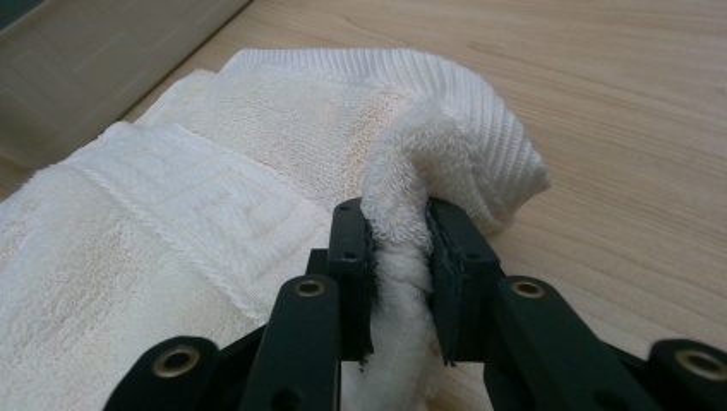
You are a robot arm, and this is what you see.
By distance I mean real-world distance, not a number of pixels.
- The spot at pixel (590, 108) from the spot at pixel (607, 158), distance?
- 0.029 m
- Depth of the spot at pixel (590, 108) minus depth of the towel located at (283, 136)?
- 0.050 m
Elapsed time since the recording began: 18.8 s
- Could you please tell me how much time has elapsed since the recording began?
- The elapsed time since the recording began is 18.8 s.
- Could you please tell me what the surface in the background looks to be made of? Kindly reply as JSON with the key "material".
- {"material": "wood"}
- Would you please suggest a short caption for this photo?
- Robot gripper pinching a fluffy cloth
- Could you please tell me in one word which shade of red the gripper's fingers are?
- Black
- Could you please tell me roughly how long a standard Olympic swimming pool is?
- 50 metres
